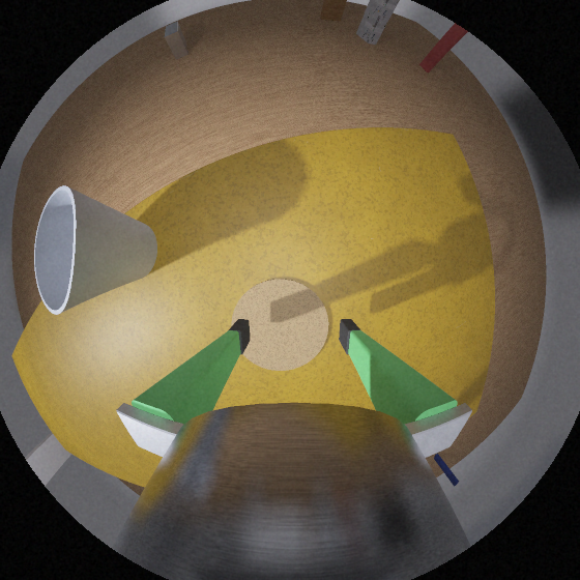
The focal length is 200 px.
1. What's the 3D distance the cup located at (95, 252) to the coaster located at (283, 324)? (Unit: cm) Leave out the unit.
16.6
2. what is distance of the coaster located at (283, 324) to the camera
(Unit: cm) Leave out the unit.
18.2
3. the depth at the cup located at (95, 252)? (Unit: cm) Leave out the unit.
7.9
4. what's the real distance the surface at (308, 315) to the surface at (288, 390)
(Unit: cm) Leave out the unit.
9.2
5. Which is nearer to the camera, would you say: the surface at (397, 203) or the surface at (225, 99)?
surface at (397, 203)
